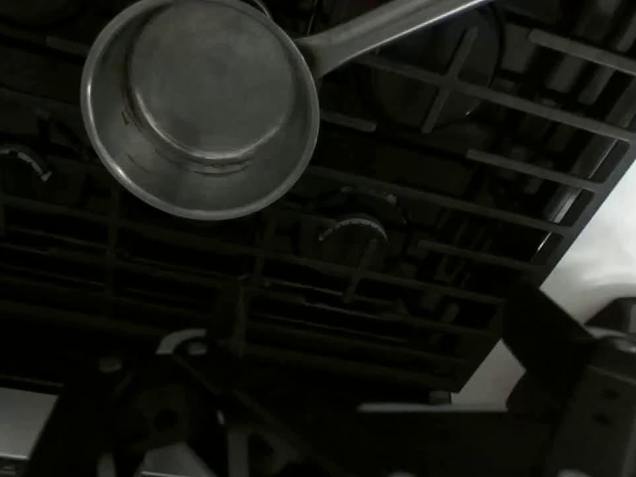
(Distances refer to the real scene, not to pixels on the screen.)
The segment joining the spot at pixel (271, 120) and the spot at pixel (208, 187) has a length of 7.6 cm.
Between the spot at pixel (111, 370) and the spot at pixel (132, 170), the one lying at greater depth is the spot at pixel (132, 170).
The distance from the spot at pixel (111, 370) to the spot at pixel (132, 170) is 27.6 cm.
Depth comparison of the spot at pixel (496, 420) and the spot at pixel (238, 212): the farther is the spot at pixel (238, 212).
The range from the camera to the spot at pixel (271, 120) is 39.9 cm.
